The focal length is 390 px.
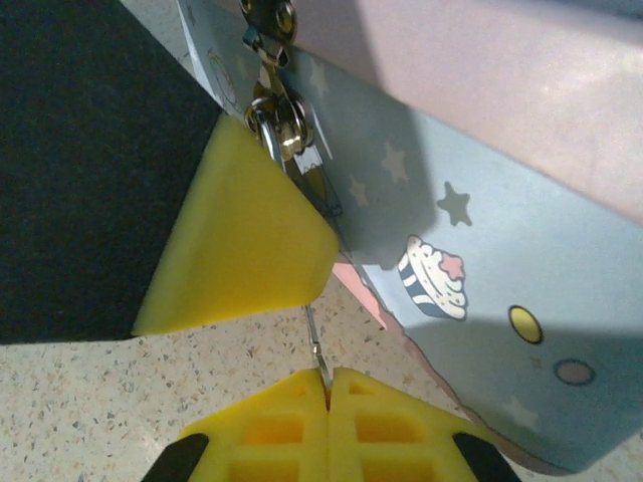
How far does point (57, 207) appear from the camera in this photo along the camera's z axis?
0.165 feet

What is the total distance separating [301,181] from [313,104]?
26mm

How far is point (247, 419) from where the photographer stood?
0.07m

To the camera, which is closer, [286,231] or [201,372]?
[286,231]

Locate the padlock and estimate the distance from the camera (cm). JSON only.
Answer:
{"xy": [291, 136], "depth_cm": 8.7}

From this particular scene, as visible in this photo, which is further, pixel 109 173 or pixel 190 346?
pixel 190 346

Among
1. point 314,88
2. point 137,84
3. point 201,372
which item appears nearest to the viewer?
point 137,84

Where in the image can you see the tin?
[483, 252]

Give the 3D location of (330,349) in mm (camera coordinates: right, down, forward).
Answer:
(3, 43, 161)

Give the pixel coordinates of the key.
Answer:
[313, 345]

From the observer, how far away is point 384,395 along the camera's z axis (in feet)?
0.25

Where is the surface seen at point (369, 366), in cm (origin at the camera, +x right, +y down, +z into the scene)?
(1.8, 4.8, 15.5)

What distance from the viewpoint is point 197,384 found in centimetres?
16.9

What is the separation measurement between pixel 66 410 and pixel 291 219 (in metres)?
0.18

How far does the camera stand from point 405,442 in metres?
0.07

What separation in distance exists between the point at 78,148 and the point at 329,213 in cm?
5.8

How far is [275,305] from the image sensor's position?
2.97 inches

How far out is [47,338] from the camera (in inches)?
2.11

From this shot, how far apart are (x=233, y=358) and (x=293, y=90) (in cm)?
12.4

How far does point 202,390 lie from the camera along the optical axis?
167mm
